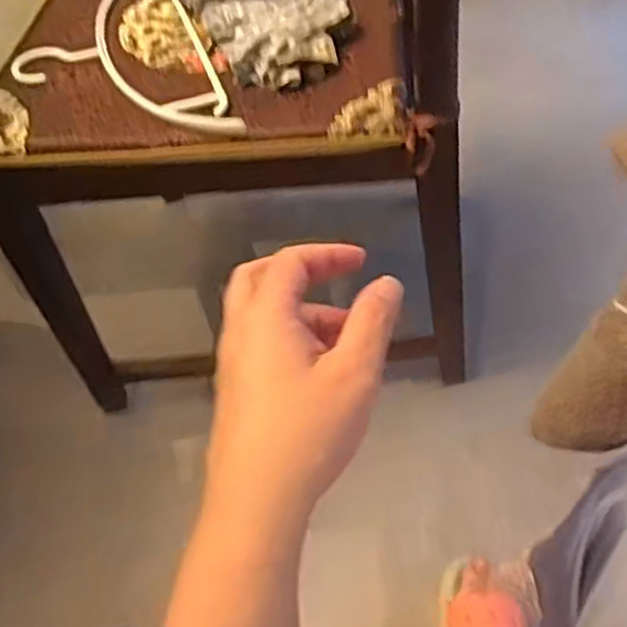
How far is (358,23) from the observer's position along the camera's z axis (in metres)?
0.75

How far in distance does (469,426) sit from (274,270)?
724mm

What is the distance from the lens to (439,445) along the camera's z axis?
3.230ft

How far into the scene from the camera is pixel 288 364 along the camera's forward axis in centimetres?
29.2

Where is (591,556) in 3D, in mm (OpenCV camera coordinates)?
(171, 147, 420)

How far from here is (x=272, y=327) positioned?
0.30 m

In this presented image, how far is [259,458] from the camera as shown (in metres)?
0.28

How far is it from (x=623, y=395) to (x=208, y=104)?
46.9 cm

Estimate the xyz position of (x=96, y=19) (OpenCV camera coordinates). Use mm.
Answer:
(-247, -345, 823)

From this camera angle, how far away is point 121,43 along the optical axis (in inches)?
30.99

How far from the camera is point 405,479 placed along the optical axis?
3.200ft

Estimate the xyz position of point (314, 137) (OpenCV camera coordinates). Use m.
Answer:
(0.004, -0.172, 0.670)

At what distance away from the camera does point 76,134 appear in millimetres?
691

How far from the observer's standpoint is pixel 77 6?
0.85m

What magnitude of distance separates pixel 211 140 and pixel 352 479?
516mm

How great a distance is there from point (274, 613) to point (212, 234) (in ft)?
3.57
